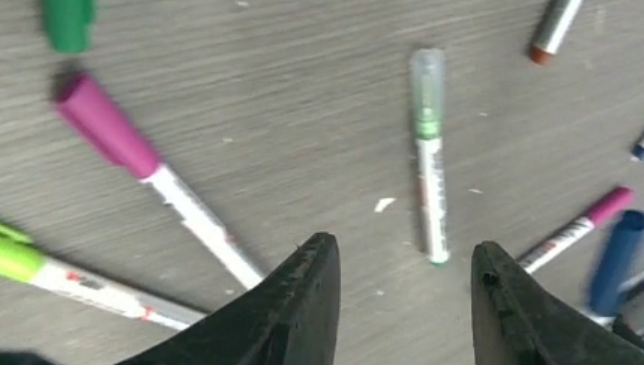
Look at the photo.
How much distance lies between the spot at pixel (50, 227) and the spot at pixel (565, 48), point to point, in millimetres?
about 254 mm

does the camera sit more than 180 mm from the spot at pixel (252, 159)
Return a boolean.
true

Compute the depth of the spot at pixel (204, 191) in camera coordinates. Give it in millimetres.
about 261 mm

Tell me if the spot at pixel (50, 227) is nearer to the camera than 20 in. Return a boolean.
true

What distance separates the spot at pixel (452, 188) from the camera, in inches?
about 13.5 in

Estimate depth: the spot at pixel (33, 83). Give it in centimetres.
about 20.6 cm

